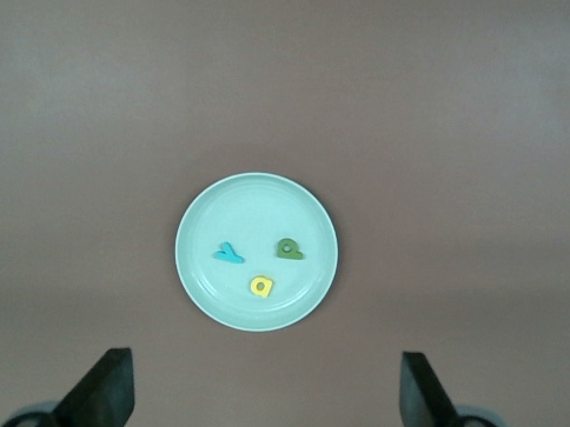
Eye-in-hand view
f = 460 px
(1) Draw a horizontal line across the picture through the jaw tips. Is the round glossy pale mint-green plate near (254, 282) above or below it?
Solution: above
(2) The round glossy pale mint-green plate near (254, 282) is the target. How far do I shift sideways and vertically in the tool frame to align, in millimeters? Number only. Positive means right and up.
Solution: -43, -98
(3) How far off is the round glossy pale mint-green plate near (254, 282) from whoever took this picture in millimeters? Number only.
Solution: 577
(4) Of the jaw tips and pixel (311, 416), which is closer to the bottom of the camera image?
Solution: pixel (311, 416)
